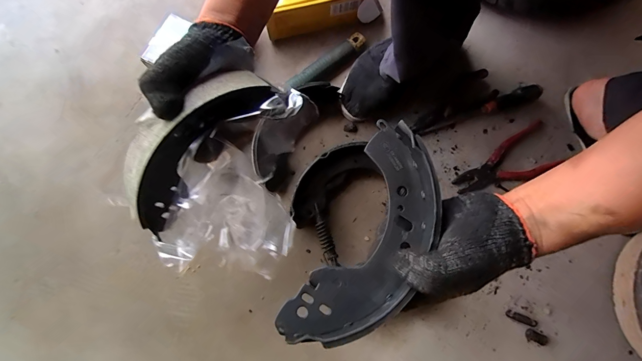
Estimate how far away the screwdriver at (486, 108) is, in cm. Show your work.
Edges: (420, 134), (542, 87)
Physical size across the view ~ 23.3 cm
Size in pixels = sqrt((542 - 420)**2 + (134 - 87)**2) = 131 px
Focal length ~ 300 px
Distance = focal length * physical size / size in pixels = 300 * 23.3 / 131 = 53.4 cm
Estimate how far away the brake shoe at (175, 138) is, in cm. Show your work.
Edges: (249, 71), (131, 214)
Physical size across the view ~ 18.5 cm
Size in pixels = sqrt((249 - 131)**2 + (214 - 71)**2) = 185 px
Distance = focal length * physical size / size in pixels = 300 * 18.5 / 185 = 30.0 cm
